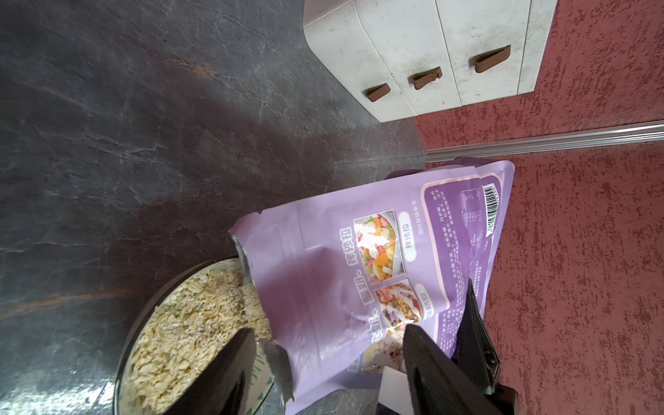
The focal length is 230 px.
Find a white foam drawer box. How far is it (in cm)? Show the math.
Pixel: (418, 56)
Endpoints: (321, 61), (541, 61)
Size in the image = 541 - 321 = 220 px
Actual size ≈ 28.1 cm
Distance from the camera = focal length · actual size / size in the image = 230 · 28.1 / 220 = 29.4 cm
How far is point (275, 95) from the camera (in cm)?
26.4
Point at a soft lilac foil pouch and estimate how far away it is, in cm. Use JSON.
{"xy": [340, 291], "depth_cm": 13.1}
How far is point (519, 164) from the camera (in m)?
0.73
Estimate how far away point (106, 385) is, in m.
0.15
